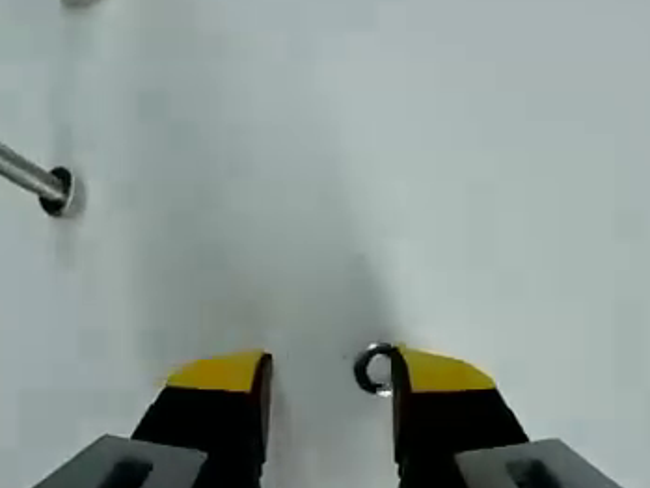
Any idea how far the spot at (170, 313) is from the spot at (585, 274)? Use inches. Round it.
Approximately 7 in.

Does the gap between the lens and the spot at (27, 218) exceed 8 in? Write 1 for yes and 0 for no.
0

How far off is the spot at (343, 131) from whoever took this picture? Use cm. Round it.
15 cm or so.

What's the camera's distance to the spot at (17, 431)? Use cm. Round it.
About 13 cm.

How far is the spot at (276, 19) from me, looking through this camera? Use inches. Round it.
Around 6 in.

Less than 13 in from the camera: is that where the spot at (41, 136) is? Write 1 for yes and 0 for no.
1

